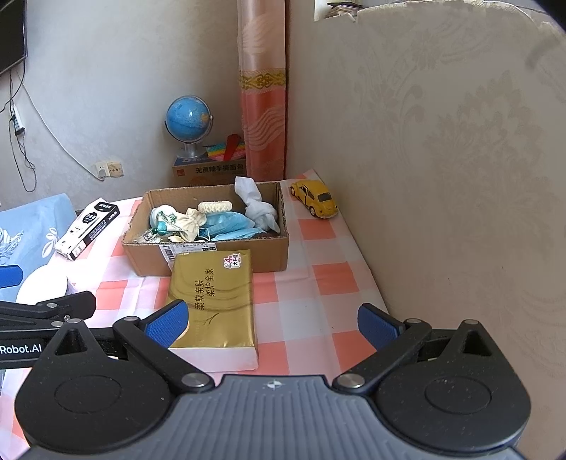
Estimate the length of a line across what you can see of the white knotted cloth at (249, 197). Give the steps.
Actual size ≈ 10.3 cm
Edge pixels: (235, 179), (276, 232)
Size in the image = √((276 − 235)² + (232 − 179)²) = 67 px
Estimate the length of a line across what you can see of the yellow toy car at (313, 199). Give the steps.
Actual size ≈ 5.4 cm
Edge pixels: (306, 207), (327, 186)
Size in the image = √((327 − 306)² + (207 − 186)²) = 30 px
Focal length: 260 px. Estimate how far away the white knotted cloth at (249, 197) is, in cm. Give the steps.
Distance from the camera = focal length × actual size / size in the image = 260 × 10.3 / 67 = 40.0 cm
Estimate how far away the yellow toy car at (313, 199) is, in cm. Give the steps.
Distance from the camera = focal length × actual size / size in the image = 260 × 5.4 / 30 = 46.8 cm
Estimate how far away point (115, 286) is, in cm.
35.0
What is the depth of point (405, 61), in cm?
21.3
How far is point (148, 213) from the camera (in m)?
0.409
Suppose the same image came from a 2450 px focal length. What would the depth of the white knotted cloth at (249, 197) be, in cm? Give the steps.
Distance from the camera = focal length × actual size / size in the image = 2450 × 10.3 / 67 = 376.6 cm
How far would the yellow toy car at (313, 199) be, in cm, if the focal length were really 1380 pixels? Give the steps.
Distance from the camera = focal length × actual size / size in the image = 1380 × 5.4 / 30 = 248.4 cm
